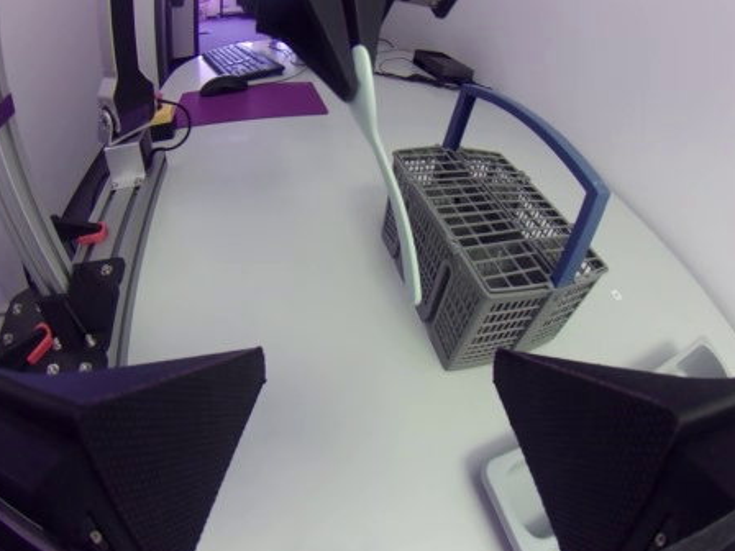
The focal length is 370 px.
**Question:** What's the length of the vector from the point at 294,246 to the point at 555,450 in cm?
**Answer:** I get 41 cm.

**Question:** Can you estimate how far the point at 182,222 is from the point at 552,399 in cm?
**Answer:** Around 49 cm.

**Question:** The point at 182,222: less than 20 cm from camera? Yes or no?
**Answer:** no

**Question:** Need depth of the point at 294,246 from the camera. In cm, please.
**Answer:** 45 cm, roughly.

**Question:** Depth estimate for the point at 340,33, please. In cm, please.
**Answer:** 13 cm.

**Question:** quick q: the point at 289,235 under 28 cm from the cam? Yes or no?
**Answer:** no

